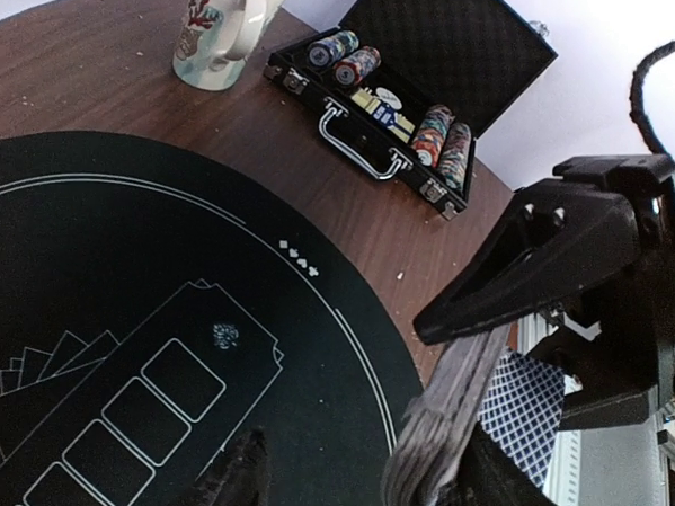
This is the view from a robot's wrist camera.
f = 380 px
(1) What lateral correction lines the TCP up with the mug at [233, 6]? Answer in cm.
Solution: 11 centimeters to the left to line up with the mug at [233, 6].
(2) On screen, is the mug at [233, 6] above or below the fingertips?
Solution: In the picture, the mug at [233, 6] is above the fingertips.
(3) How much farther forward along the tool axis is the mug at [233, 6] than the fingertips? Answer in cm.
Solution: I'd say 26 centimeters.
